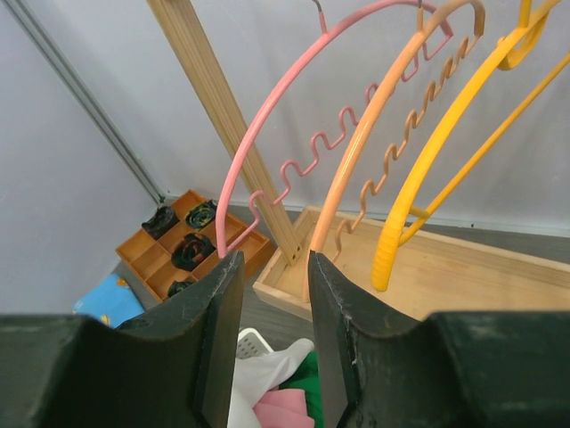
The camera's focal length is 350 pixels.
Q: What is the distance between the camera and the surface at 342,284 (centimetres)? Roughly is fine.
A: 10 cm
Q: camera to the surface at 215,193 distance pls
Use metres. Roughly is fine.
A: 1.00 m
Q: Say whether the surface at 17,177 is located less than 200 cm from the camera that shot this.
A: Yes
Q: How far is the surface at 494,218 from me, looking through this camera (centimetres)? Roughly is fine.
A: 71 cm
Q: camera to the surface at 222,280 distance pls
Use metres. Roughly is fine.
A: 0.11 m
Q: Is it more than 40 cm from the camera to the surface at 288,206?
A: Yes
